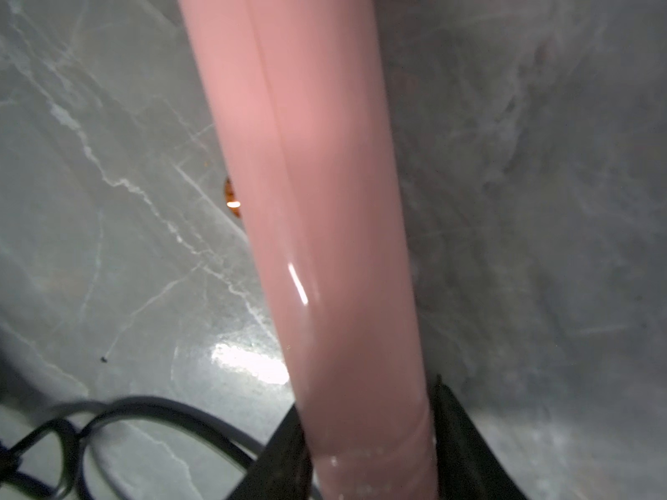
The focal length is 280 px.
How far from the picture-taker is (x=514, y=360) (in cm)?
8.3

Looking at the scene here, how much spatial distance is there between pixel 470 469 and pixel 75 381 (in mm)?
150

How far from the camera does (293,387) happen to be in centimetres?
7.3

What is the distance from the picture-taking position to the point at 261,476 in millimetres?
64

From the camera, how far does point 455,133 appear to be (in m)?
0.07

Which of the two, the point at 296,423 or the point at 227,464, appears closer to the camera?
the point at 296,423

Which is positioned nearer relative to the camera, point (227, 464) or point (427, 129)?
point (427, 129)

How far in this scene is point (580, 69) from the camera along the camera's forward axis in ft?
0.21

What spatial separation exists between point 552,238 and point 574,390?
0.153 ft

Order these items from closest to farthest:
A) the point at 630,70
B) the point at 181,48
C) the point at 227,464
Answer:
the point at 630,70 < the point at 181,48 < the point at 227,464

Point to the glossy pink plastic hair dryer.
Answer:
(322, 217)

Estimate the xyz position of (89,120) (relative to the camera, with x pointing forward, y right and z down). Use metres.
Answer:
(0.103, -0.080, -0.040)

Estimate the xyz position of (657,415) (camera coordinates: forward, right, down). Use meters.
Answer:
(0.076, 0.100, 0.048)

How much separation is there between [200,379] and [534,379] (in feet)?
0.39

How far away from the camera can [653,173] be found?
0.213ft

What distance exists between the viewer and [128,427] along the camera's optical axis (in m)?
0.13

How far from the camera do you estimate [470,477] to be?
0.195ft

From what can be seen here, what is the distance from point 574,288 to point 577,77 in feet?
0.18
